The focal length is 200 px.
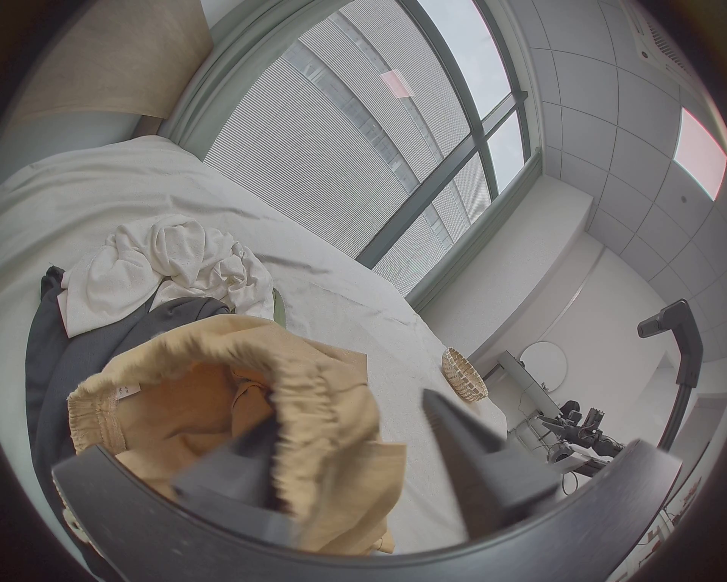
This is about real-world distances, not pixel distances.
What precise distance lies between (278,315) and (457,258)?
2084mm

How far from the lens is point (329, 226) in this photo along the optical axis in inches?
53.97

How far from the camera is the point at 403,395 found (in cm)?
43.6

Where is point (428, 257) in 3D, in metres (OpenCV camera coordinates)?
(0.691, -0.352, 1.992)

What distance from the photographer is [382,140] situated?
3.698 feet

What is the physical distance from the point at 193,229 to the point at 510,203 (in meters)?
2.743

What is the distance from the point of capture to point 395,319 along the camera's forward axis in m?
0.902

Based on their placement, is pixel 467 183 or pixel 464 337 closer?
pixel 467 183

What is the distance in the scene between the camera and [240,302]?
23.9cm

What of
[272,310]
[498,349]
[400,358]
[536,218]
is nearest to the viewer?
[272,310]

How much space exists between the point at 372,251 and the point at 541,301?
2394 millimetres

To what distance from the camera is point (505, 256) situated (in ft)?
6.402

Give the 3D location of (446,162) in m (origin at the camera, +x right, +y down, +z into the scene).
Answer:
(0.720, -1.114, 1.437)

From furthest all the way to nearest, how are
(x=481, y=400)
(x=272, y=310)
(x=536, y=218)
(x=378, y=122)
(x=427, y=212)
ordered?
(x=536, y=218) → (x=427, y=212) → (x=378, y=122) → (x=481, y=400) → (x=272, y=310)

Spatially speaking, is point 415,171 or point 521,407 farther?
point 521,407

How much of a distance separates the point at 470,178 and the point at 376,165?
1.027 m

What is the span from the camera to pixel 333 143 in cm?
101.6

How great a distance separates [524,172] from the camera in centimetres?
168.1

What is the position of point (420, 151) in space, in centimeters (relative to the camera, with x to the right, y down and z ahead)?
(44.7, -108.9, 130.0)

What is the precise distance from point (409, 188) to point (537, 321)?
2344 mm

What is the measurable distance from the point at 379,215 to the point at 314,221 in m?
0.539

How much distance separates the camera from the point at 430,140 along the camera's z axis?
4.155 feet

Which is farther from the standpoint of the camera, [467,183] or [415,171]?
[467,183]
